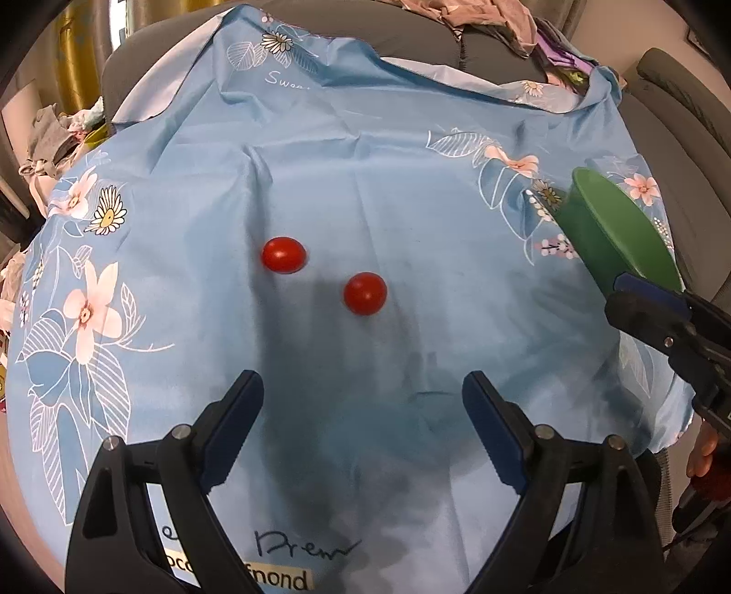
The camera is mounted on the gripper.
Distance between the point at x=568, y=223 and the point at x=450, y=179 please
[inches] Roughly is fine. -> 5in
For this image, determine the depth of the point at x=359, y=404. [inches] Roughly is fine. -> 6in
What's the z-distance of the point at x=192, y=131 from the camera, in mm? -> 267mm
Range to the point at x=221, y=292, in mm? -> 171mm
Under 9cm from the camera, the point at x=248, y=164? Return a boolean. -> false
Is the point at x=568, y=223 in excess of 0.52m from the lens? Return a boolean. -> false
